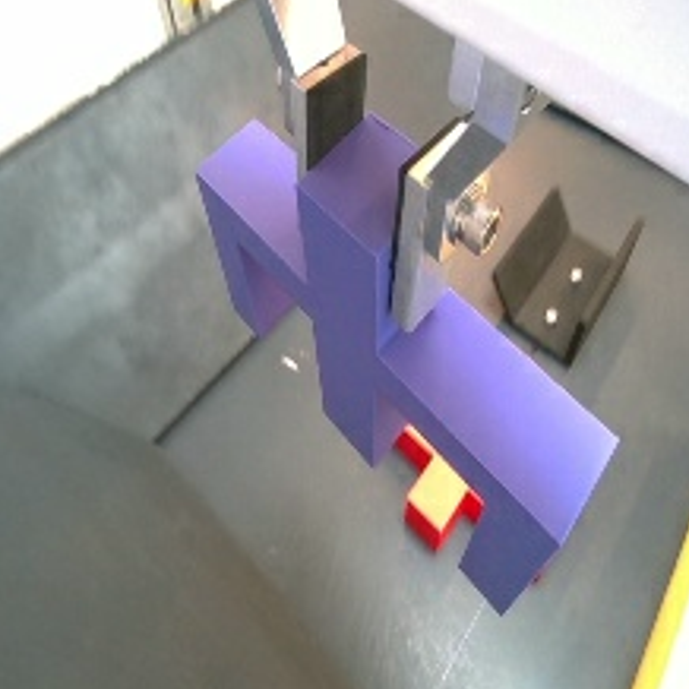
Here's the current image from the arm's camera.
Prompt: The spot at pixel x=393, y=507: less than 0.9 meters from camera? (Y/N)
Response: Y

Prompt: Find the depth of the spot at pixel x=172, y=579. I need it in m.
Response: 0.303 meters

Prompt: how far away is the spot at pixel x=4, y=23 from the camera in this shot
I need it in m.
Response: 0.432 meters

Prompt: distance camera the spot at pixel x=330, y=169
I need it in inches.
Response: 5.9 inches

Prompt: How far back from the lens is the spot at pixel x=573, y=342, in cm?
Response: 42.1 centimeters

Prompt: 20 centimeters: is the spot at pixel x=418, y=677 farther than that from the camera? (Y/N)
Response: Y

